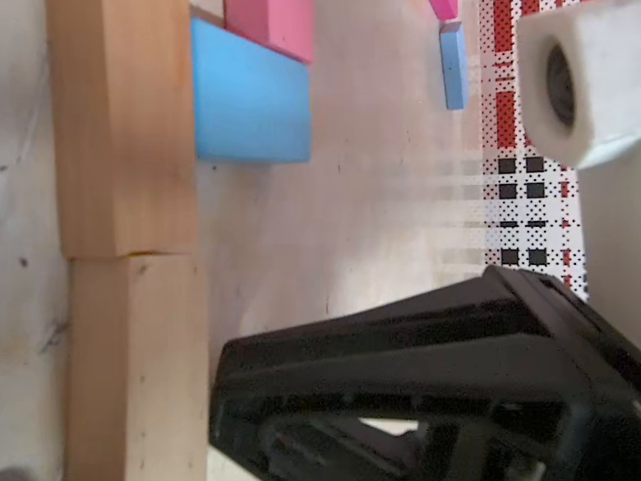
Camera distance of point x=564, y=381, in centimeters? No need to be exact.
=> It's about 12 centimeters away.
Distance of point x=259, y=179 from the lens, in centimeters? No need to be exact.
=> The camera is 17 centimeters from point x=259, y=179.
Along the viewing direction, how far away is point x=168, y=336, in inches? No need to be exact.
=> It's about 4 inches away.
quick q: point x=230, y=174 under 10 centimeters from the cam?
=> no
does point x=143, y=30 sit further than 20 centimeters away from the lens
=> no
